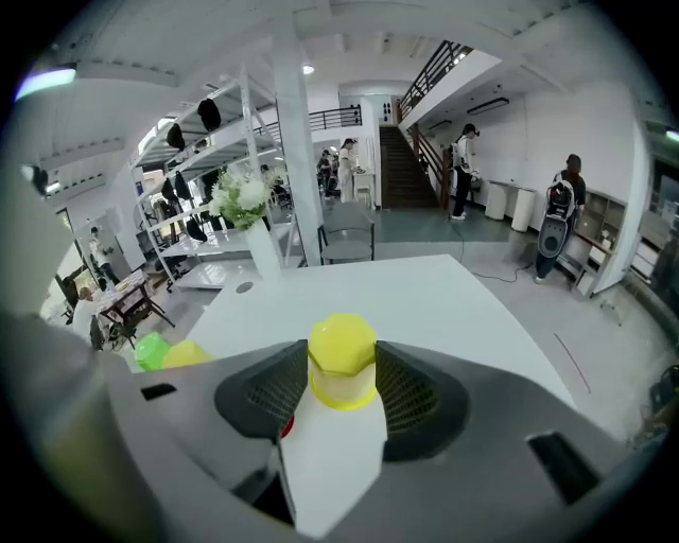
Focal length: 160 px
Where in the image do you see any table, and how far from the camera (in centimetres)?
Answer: <446, 308>, 32 centimeters
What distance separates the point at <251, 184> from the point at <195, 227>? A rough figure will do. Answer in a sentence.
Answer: It comes to 142 centimeters.
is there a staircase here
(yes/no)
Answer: yes
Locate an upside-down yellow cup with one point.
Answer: <342, 345>
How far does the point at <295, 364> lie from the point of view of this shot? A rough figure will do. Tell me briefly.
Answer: Close to 10 centimeters.
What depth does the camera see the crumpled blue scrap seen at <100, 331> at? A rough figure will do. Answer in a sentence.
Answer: I can't tell, because I don't see any crumpled blue scrap.
